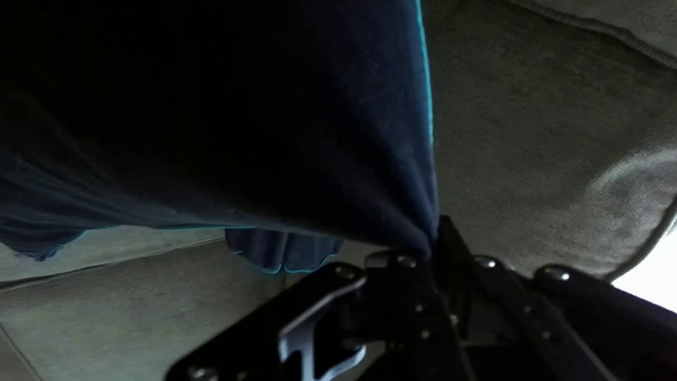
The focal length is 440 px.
Judging by depth only, is the spot at pixel column 15, row 321 nearer to the viewer than the spot at pixel column 416, row 287? Write 1 for yes and 0 for no.
=> 0
which is deeper the spot at pixel column 672, row 139 or the spot at pixel column 144, row 239
Answer in a sentence.
=> The spot at pixel column 144, row 239 sits farther back.
Estimate the distance that separates the spot at pixel column 144, row 239 and the spot at pixel column 416, row 287. Use inches. Answer in a sentence.
=> I'd say 31 inches.
I want to know how far the spot at pixel column 55, row 301 is from the camera. Use inches. Tell me briefly.
=> Maybe 32 inches.
Find the distance between the spot at pixel column 260, row 281 and the camera. Use inches. Answer in a sentence.
=> I'd estimate 41 inches.
Tell me the distance from the viewpoint to the spot at pixel column 74, row 353. Use inches. Answer in a sentence.
=> I'd estimate 37 inches.
